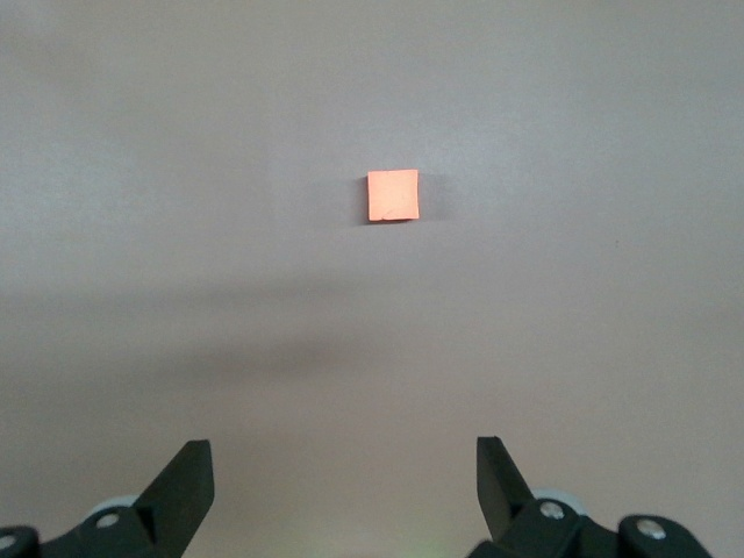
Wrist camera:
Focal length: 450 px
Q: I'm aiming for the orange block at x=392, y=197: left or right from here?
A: Easy: right.
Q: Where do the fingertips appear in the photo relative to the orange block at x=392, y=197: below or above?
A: The fingertips appear below the orange block at x=392, y=197 in the photo.
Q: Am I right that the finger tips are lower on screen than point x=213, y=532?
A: No.
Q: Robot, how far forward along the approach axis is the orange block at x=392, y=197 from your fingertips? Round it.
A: Estimated 41 cm.
